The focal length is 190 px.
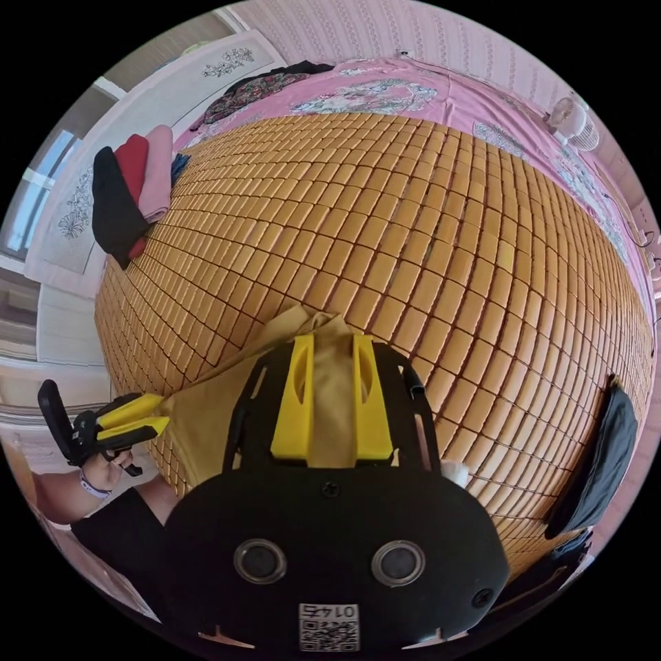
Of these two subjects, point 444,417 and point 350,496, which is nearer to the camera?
point 350,496

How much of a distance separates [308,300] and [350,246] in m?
0.064

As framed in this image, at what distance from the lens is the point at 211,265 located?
0.677 feet

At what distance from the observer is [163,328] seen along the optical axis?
0.218 m

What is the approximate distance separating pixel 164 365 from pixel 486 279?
15.26 inches

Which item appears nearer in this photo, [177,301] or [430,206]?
[430,206]

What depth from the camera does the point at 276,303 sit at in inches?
7.03

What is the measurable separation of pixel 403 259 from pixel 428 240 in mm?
32

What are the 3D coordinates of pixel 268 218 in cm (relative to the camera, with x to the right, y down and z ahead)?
(-7.4, -13.9, 19.3)

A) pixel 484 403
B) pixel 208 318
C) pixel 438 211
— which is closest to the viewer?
pixel 484 403

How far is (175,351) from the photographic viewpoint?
0.674ft

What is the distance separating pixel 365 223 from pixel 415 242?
0.050 metres

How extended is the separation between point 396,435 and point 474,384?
0.113m

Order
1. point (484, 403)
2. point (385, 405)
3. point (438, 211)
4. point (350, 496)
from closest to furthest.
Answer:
1. point (350, 496)
2. point (385, 405)
3. point (484, 403)
4. point (438, 211)

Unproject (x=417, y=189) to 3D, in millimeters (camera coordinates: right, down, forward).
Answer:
(90, -154, 154)

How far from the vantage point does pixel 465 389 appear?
12.9 centimetres

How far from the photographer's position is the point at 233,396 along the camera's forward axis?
6.90 inches

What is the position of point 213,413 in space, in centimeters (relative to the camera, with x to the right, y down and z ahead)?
(-12.9, 8.2, 17.9)

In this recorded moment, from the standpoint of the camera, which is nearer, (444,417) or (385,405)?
(385,405)

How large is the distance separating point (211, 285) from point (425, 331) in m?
0.233

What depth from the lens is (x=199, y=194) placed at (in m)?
0.242

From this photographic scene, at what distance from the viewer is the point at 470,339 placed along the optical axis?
0.132 metres

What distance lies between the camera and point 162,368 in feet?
0.695
